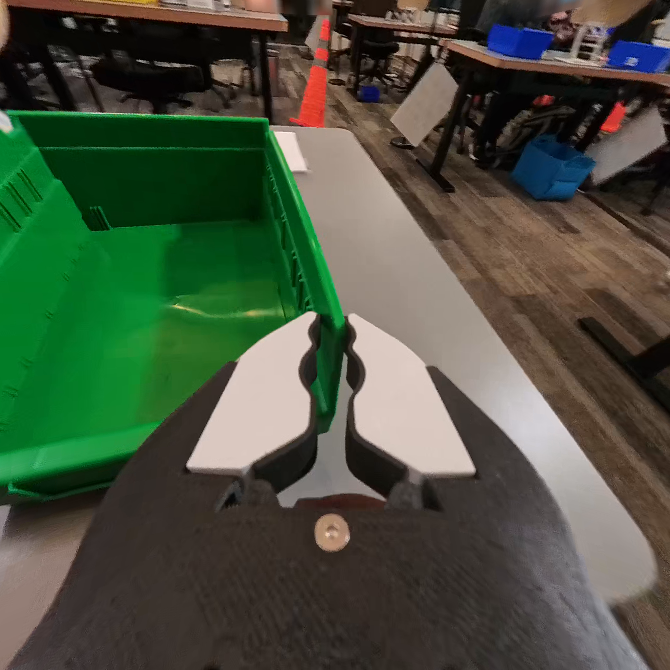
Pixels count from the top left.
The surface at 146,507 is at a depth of 57 mm.
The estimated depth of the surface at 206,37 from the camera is 1302 mm.
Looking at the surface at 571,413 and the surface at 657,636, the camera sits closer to the surface at 657,636.
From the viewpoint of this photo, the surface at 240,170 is 302 mm away.
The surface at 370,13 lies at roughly 3558 mm from the camera.
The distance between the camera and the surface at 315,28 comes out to 4223 mm.
